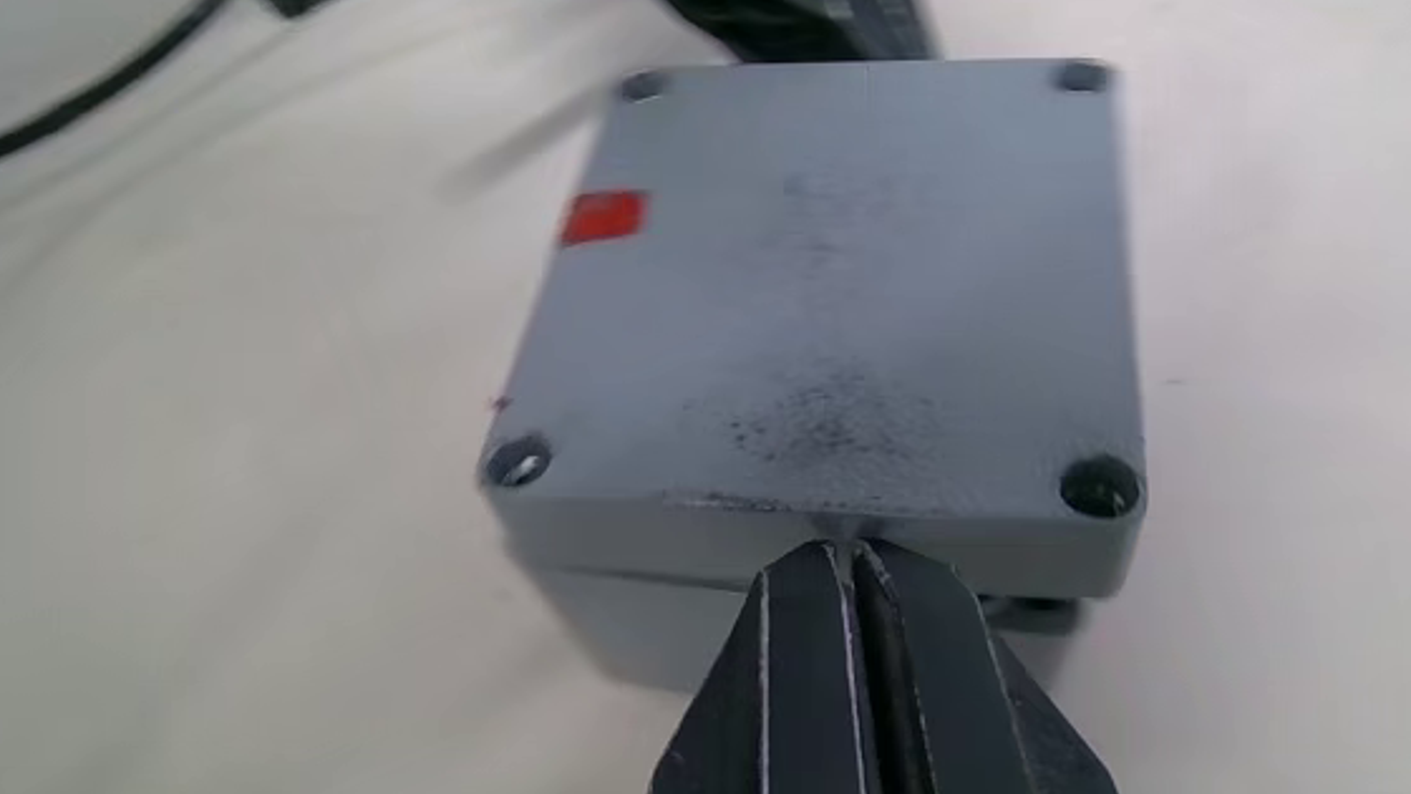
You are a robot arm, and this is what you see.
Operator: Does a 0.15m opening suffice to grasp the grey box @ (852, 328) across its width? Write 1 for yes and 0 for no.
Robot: 1
